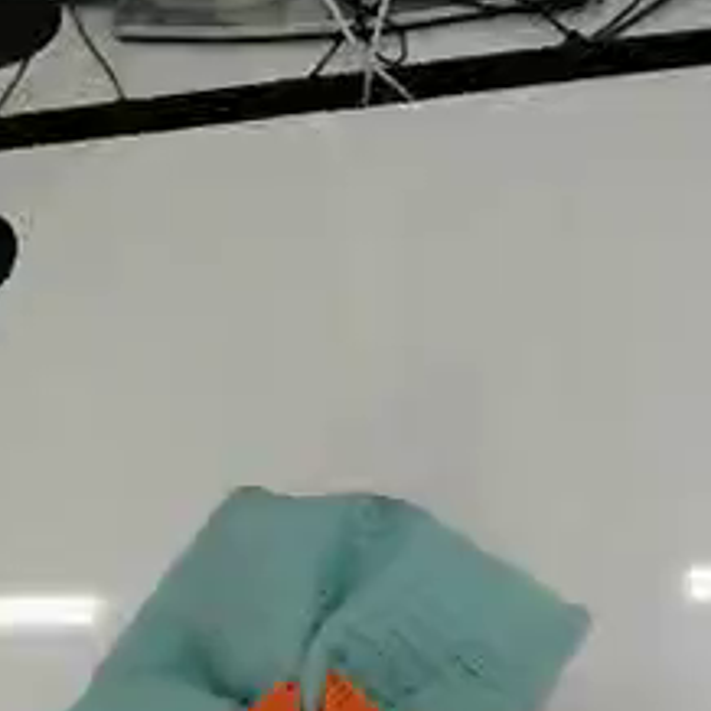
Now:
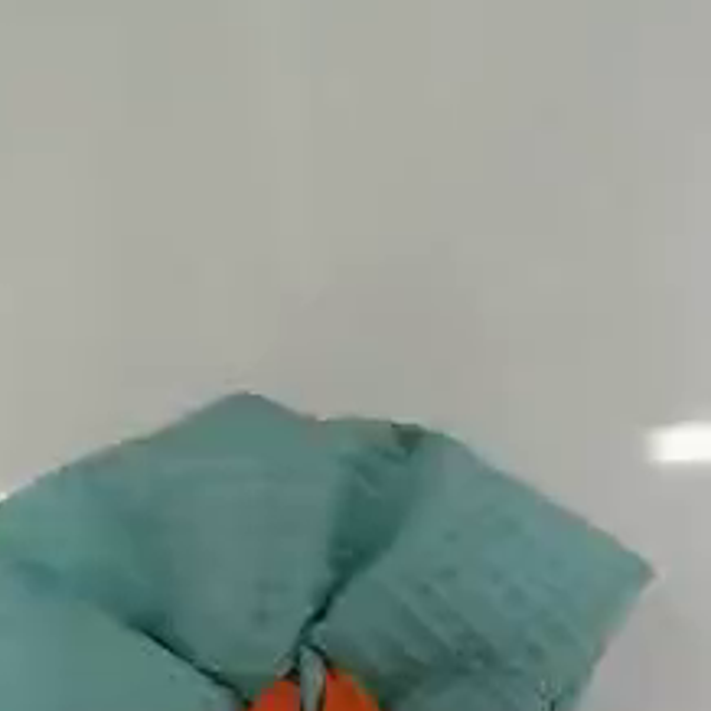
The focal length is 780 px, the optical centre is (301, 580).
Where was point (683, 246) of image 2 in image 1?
[662, 369]
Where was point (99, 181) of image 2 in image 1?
[269, 312]
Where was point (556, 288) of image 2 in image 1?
[576, 392]
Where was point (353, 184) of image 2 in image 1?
[441, 322]
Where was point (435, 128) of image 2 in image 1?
[497, 290]
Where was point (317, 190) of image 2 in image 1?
[417, 325]
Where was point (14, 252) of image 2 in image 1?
[211, 354]
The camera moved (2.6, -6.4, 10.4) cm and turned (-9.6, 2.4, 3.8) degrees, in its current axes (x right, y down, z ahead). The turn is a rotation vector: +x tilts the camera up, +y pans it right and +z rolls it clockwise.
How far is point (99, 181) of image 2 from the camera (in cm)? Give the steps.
In image 1: (269, 312)
Lens distortion: small
Without the rotation = (269, 312) rotated by (9.6, -2.4, -3.8) degrees = (209, 158)
Shift in x = 209 − 99 = 110 px
Pixels from centre = 209 − 301 = -92 px
Depth = (focal length × move right − pixels from centre × move ahead) / shift = (780 × 2.6 − (-92) × 10.4) / 110 = (2028 − (-956.8)) / 110 = 2984.8 / 110 = 27.1 cm
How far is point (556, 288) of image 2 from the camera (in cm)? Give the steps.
In image 1: (576, 392)
Lens distortion: small
Without the rotation = (576, 392) rotated by (9.6, -2.4, -3.8) degrees = (537, 232)
Shift in y = 232 − 288 = -56 px
Pixels from centre = 232 − 580 = -348 px
Depth = (focal length × move down − pixels from centre × move ahead) / shift = (780 × (-6.4) − (-348) × 10.4) / (-56) = (-4992 − (-3619.2)) / (-56) = -1372.8 / (-56) = 24.5 cm
